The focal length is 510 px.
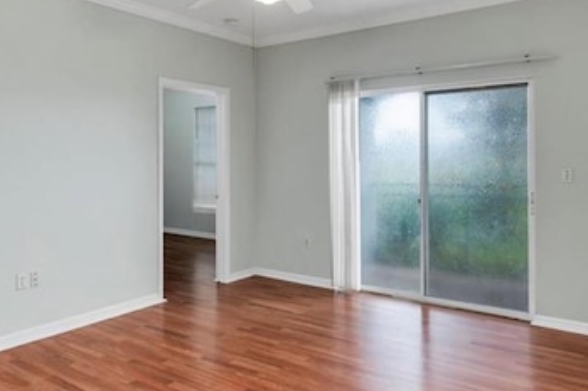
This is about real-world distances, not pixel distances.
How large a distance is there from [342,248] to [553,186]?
2000mm

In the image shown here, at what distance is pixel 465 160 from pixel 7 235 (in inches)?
152

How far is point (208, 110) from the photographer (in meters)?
8.49

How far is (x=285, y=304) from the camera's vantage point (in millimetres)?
4914

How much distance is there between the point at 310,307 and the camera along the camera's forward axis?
4.83m

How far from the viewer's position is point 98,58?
413 cm

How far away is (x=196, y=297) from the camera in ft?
16.6

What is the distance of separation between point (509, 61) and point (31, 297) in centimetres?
429

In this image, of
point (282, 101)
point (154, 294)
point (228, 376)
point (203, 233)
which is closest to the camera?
point (228, 376)

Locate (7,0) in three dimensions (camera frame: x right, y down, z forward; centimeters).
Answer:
(-210, -143, 346)

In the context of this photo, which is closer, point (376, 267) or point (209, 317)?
point (209, 317)

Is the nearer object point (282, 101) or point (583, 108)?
point (583, 108)

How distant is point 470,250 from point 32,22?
415 cm

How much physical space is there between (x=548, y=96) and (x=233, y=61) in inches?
123

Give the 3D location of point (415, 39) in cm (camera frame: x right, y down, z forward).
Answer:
(114, -150, 489)

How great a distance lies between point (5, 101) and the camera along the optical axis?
11.5 feet

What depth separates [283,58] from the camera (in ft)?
18.8

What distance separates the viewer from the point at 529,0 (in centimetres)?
431

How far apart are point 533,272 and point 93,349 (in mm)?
3541

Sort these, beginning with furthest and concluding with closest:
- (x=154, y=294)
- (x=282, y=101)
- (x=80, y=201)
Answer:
1. (x=282, y=101)
2. (x=154, y=294)
3. (x=80, y=201)

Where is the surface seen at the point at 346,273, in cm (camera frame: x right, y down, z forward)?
(52, 79, 538)

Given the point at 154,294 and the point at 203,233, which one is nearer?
the point at 154,294

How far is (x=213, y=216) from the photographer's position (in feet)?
27.9
